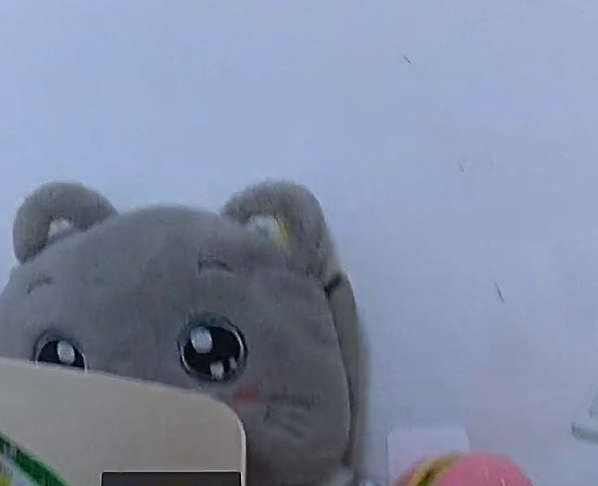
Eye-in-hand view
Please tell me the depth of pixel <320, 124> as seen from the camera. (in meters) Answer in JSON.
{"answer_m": 0.460}
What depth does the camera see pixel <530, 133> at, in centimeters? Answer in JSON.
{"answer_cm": 44.7}
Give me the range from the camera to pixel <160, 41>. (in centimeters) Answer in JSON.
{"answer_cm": 45.3}
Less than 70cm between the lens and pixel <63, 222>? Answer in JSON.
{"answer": true}
